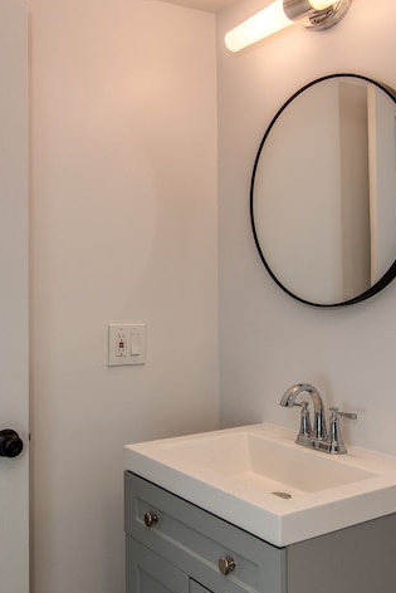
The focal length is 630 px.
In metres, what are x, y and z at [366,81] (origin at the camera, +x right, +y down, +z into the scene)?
(0.40, -0.51, 1.55)

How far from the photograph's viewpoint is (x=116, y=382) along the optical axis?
1.88 m

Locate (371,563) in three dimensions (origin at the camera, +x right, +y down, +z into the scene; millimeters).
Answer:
(345, 533, 1231)

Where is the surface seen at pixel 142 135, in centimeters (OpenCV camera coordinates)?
(-17, -49, 195)

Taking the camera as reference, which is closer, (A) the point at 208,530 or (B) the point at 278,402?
(A) the point at 208,530

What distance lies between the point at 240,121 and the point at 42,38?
637 mm

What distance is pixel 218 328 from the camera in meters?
2.10

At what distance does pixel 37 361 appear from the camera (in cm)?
172

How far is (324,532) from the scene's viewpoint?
1167 millimetres

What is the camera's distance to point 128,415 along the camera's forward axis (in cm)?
190

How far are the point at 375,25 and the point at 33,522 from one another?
156cm

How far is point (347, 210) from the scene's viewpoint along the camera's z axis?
160cm

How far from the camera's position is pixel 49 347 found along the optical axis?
1.75m

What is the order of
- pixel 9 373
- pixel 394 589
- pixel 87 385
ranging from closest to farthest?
pixel 394 589 → pixel 9 373 → pixel 87 385

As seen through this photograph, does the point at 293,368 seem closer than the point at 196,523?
No

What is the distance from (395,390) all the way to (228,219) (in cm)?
83

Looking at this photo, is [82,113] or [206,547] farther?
[82,113]

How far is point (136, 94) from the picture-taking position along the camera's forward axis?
76.3 inches

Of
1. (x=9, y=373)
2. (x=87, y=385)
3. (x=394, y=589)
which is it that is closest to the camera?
(x=394, y=589)

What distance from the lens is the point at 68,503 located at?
1.76 metres

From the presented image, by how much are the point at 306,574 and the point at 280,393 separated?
0.73m

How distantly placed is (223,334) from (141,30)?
98 centimetres

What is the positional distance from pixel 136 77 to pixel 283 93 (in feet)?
1.48
